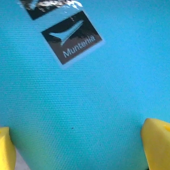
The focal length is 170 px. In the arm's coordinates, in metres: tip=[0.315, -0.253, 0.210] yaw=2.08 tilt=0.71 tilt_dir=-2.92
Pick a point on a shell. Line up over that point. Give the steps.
Shell: pixel (119, 77)
Spot straight below the gripper: (80, 132)
Error right in the image ≈ 0.024 m
Error up in the image ≈ 0.031 m
Image right, in the arm's axes = (cos(yaw), sin(yaw)) = (cos(2.08), sin(2.08)) = (-0.487, 0.873)
Image up, in the arm's axes = (-sin(yaw), cos(yaw)) = (-0.873, -0.487)
Move = error right × image right + error up × image up = 0.024 × (-0.487, 0.873) + 0.031 × (-0.873, -0.487) = (-0.039, 0.006) m
Goal = tip + move = (0.315, -0.253) + (-0.039, 0.006) = (0.276, -0.247) m
Length of the move = √((-0.039)² + 0.006²) = 0.039 m
Lined up already (within 0.02 m)? 0.039 ≥ 0.02, so no
